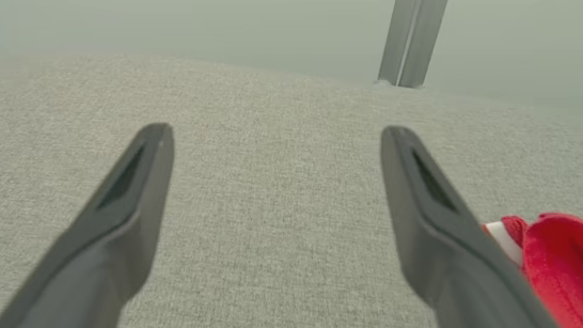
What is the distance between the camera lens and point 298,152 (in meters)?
0.379

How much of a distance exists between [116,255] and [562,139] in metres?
0.460

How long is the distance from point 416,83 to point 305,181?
1.826 ft

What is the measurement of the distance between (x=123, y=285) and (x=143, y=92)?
377mm

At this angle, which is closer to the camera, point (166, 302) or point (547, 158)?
point (166, 302)

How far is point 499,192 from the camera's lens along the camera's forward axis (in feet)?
1.207

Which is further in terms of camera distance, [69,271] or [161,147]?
[161,147]

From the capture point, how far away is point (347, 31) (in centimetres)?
80.8

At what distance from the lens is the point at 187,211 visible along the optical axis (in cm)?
31.3

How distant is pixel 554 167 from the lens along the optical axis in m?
0.410

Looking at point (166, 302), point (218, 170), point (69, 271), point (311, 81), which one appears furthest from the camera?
point (311, 81)

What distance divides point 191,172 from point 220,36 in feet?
1.693

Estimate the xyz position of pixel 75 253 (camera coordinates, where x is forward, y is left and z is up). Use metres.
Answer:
(0.073, 0.030, -0.013)

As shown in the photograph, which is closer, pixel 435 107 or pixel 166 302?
pixel 166 302

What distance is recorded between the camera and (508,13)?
78.2 centimetres

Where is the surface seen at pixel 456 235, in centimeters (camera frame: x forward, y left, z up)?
(8.2, -2.5, -1.1)

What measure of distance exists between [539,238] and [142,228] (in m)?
0.214

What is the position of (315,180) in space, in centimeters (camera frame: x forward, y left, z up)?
(35.2, -1.6, -1.0)

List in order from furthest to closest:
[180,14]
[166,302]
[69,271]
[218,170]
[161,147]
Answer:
[180,14], [218,170], [166,302], [161,147], [69,271]

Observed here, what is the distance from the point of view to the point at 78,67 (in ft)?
1.538

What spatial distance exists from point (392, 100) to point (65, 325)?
17.34 inches

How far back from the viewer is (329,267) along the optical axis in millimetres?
293

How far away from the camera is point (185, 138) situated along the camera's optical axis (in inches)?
14.81
